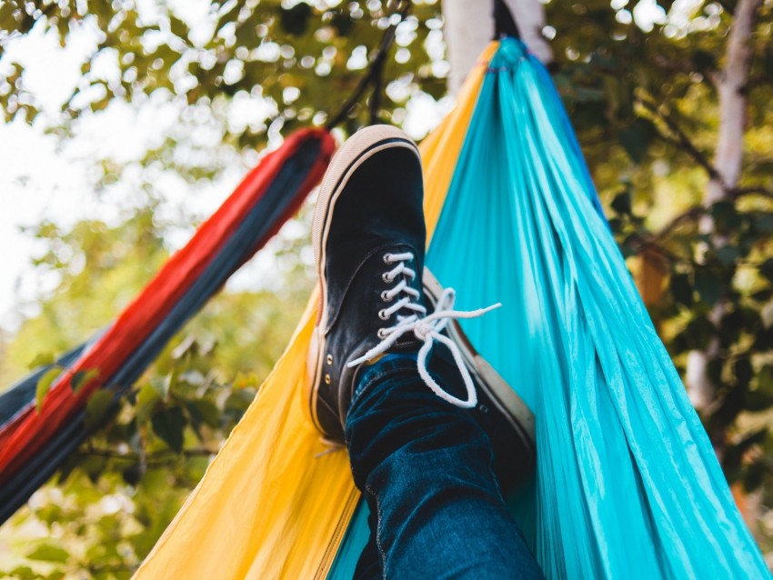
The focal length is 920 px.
the shoelace bow, width
Tell me briefly.
From the image, the width of the shoelace bow is estimated at 5.3 inches.
What depth would a depth sensor at the camera report for the sneaker sole near 323,225? Tell me briefly.
Measured from the camera, the sneaker sole near 323,225 is 31.8 inches away.
